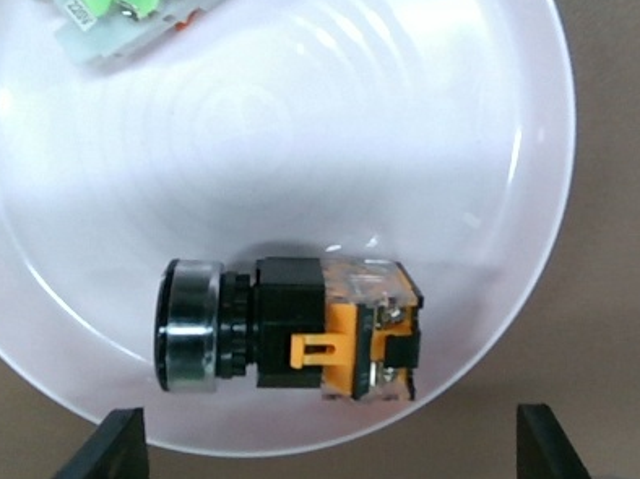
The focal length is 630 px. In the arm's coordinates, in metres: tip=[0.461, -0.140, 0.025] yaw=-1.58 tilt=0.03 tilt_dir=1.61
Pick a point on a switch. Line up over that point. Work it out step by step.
Switch: at (289, 323)
Where the gripper would land: (332, 410)
Error right in the image ≈ -0.010 m
Error up in the image ≈ 0.026 m
Image right, in the arm's axes = (cos(yaw), sin(yaw)) = (cos(-1.58), sin(-1.58)) = (-0.009, -1.000)
Image up, in the arm's axes = (-sin(yaw), cos(yaw)) = (1.000, -0.009)
Move = error right × image right + error up × image up = -0.010 × (-0.009, -1.000) + 0.026 × (1.000, -0.009) = (0.026, 0.010) m
Goal = tip + move = (0.461, -0.140) + (0.026, 0.010) = (0.487, -0.130) m
Length of the move = √(0.026² + 0.010²) = 0.028 m
Lined up already (within 0.02 m)? 0.028 ≥ 0.02, so no
